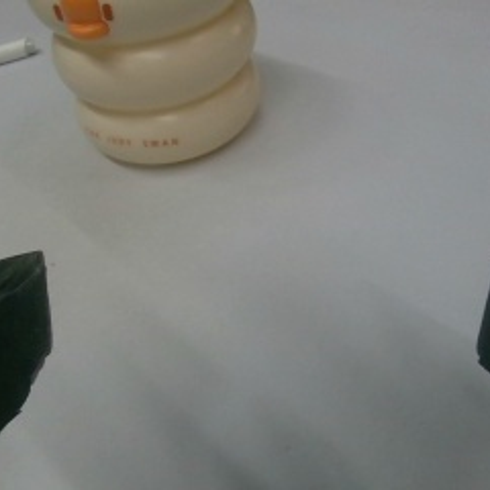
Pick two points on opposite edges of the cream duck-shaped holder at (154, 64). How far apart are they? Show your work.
Real size ≈ 9.5 cm
Opposite edges: (66, 82), (258, 82)
Size in pixels = 258 - 66 = 192 px
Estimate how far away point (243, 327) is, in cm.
16.7
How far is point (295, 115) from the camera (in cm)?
25.0
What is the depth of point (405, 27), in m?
0.299
